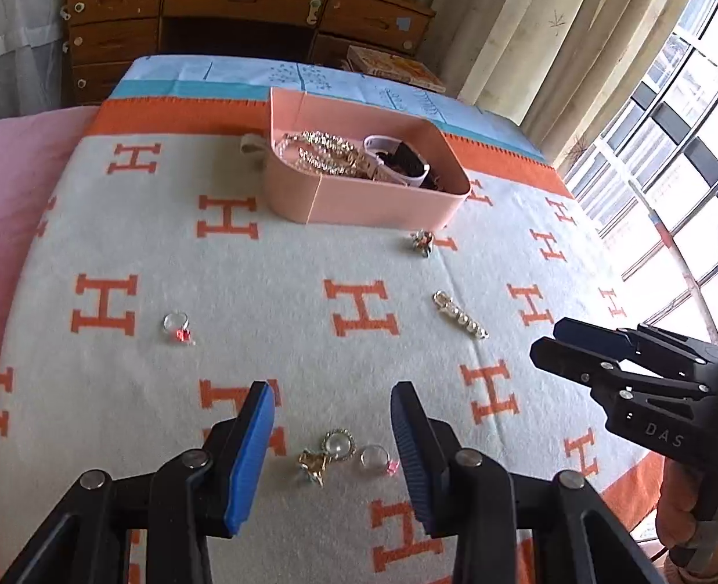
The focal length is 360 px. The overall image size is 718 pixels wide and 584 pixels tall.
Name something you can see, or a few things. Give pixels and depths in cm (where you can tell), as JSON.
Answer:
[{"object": "flower brooch", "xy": [422, 242], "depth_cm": 29.0}, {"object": "pink box", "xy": [343, 201], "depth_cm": 26.6}, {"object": "red-stone ring", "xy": [178, 328]}, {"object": "pearl pin", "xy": [463, 321], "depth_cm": 26.9}]

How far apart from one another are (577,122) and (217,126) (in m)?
0.61

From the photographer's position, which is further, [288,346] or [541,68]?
[541,68]

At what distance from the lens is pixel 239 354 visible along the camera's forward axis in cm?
20.3

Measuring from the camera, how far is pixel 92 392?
15.8 cm

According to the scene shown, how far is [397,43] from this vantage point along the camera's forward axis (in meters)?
0.97

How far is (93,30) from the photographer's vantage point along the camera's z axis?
0.65 metres

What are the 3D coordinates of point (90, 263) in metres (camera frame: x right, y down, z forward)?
(-0.186, -0.020, 0.196)

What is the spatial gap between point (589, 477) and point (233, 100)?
20.59 inches

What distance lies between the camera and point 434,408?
226 mm

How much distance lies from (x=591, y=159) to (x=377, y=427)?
85.6cm

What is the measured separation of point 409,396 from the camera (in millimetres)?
108

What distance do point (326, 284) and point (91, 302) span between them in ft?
0.54

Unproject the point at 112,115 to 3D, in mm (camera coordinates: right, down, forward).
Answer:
(-259, -190, 278)

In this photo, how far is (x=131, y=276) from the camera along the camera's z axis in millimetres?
203

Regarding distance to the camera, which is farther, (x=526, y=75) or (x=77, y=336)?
(x=526, y=75)

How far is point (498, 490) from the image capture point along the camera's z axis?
0.06m

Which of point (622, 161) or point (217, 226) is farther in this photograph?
point (622, 161)
